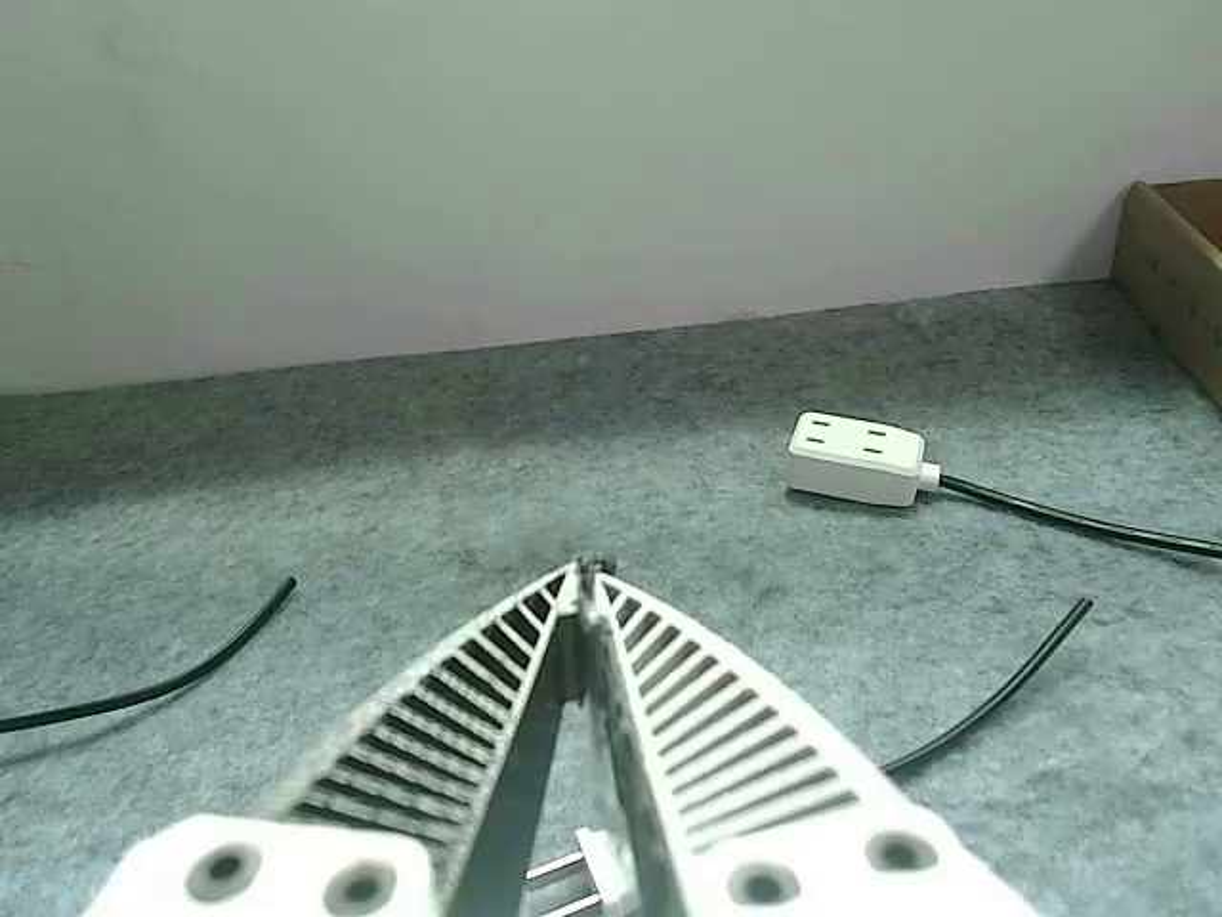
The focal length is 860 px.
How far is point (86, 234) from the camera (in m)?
0.45
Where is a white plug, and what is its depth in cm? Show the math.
Position in the image: (842, 457)
Edge pixels: (789, 447), (939, 475)
Size in the image = √((939 - 789)² + (475 - 447)²) = 153 px
True size ≈ 5.7 cm
Depth = focal length × true size / size in the image = 860 × 5.7 / 153 = 32.0 cm
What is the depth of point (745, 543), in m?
0.32
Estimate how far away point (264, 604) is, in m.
0.33
